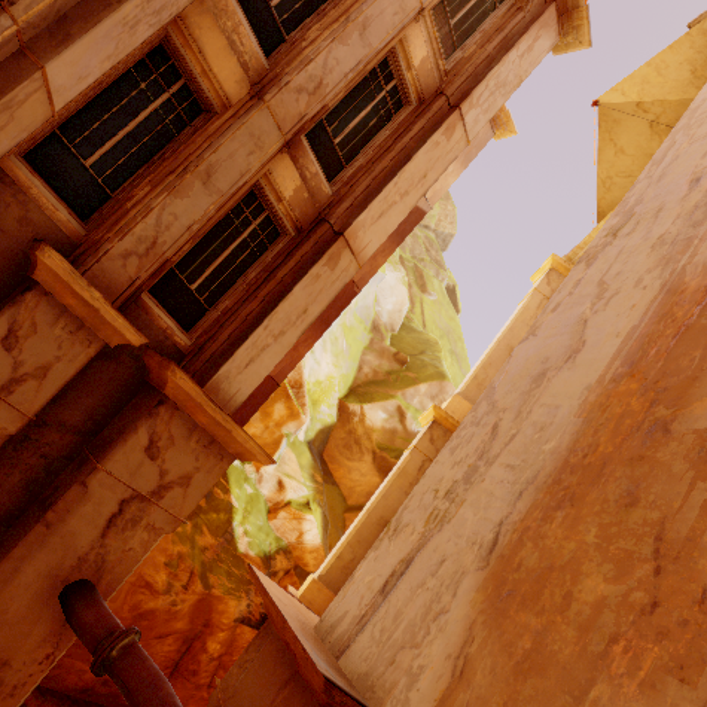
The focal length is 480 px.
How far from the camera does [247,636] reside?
46.5ft

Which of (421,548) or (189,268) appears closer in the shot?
(421,548)

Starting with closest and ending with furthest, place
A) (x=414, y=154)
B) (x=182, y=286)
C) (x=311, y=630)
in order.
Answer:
(x=311, y=630) → (x=182, y=286) → (x=414, y=154)

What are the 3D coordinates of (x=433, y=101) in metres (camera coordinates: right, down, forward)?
(1.55, -4.97, 10.28)

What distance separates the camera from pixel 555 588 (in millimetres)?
3923

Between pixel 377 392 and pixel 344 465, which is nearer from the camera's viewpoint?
pixel 344 465

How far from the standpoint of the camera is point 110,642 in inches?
226

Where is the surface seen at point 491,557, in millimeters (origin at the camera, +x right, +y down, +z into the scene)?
(1362, 2043, 4685)

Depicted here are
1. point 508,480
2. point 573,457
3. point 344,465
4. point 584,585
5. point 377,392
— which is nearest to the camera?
point 584,585

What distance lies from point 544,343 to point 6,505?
807 centimetres

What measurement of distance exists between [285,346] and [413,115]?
17.4ft

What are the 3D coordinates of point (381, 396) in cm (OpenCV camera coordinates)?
(131, 221, 2339)

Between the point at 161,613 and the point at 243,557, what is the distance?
3136 millimetres

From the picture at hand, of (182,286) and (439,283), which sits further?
(439,283)

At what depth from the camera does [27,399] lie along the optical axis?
5.85 meters

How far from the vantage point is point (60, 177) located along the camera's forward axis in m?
6.21

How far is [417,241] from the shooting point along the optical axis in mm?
41282

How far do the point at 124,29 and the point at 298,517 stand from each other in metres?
15.3

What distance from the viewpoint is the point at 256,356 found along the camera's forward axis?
8213mm

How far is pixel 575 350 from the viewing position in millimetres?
6450

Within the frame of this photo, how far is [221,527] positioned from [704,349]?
43.6 ft

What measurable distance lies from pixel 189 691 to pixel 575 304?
14644 mm

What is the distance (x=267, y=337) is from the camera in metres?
8.28
